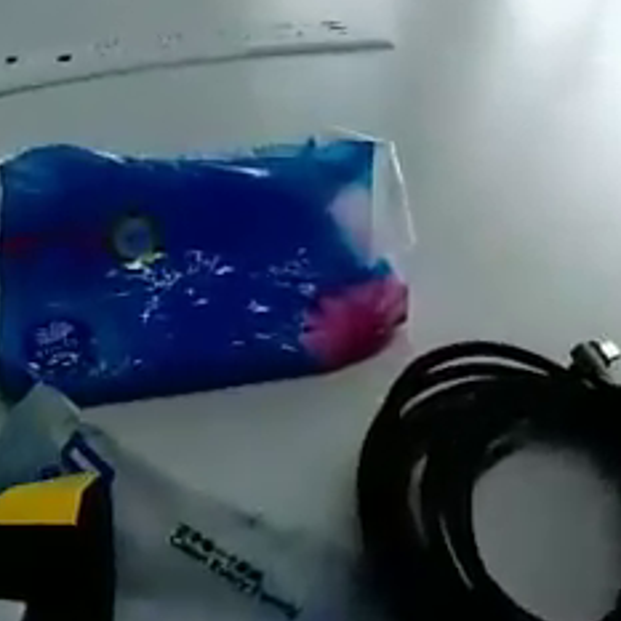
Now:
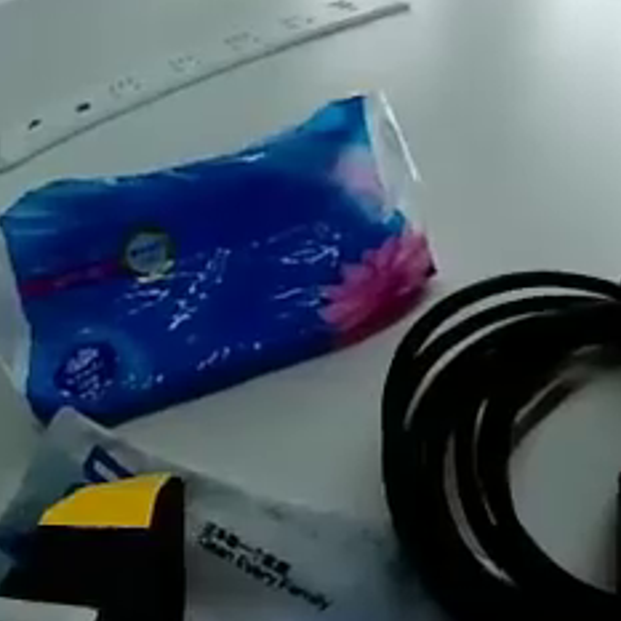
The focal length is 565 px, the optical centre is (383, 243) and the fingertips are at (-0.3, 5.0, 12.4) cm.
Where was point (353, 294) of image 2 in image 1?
[332, 326]
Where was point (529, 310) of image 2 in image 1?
[493, 373]
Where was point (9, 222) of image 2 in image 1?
[6, 173]
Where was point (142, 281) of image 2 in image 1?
[126, 266]
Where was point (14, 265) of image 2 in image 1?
[2, 218]
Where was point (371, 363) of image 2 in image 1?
[345, 395]
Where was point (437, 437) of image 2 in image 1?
[404, 475]
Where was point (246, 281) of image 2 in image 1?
[229, 291]
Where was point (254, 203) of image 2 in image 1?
[249, 216]
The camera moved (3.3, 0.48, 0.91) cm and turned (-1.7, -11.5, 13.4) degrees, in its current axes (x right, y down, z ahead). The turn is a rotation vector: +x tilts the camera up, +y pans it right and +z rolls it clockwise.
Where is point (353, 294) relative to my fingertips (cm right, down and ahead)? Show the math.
Same point in image 1: (332, 326)
Lens distortion: small
Without the rotation = (332, 326) rotated by (1.7, 11.5, -13.4) degrees = (464, 306)
Parallax in x = 464 - 353 = 111 px
Pixels from centre = 464 - 383 = 81 px
Depth = (focal length * move right - pixels from centre * move ahead) / parallax = (565 * 3.3 - 81 * 0.91) / 111 = (1864.5 - 73.71) / 111 = 1790.79 / 111 = 16.1 cm
Right of the camera = (x - centre x) * depth / focal length = (353 - 383) * 16.1 / 565 = -0.9 cm
Down from the camera = (y - centre y) * depth / focal length = (294 - 243) * 16.1 / 565 = 1.5 cm
Offset = (right, down, depth) - fingertips = (-0.9, 1.5, 16.1) - (-0.3, 5.0, 12.4) = (-0.6, -3.5, 3.7) cm
Between the fingers? no
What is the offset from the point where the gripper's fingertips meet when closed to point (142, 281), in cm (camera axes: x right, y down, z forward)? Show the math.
Same point in image 1: (126, 266)
Lens distortion: significant, but it mostly cancels in the depth
Without the rotation = (126, 266) rotated by (1.7, 11.5, -13.4) degrees = (262, 291)
Parallax in x = 262 - 142 = 120 px
Pixels from centre = 262 - 383 = -121 px
Depth = (focal length * move right - pixels from centre * move ahead) / parallax = (565 * 3.3 - (-121) * 0.91) / 120 = (1864.5 - (-110.11)) / 120 = 1974.61 / 120 = 16.5 cm
Right of the camera ≈ -7.5 cm
Down from the camera ≈ 1.2 cm
Offset = (right, down, depth) - fingertips = (-7.5, 1.2, 16.5) - (-0.3, 5.0, 12.4) = (-7.2, -3.8, 4.1) cm
Between the fingers? no
